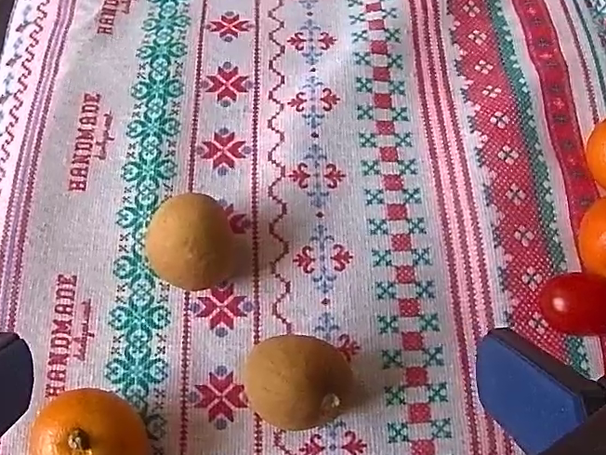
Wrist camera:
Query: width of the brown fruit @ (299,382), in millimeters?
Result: Approx. 29 mm.
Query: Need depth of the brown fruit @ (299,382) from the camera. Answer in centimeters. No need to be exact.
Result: Approx. 17 cm.
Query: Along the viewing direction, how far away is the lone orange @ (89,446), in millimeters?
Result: Approx. 163 mm.
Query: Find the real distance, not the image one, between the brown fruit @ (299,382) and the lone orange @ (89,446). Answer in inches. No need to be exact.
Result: Approx. 2 in.
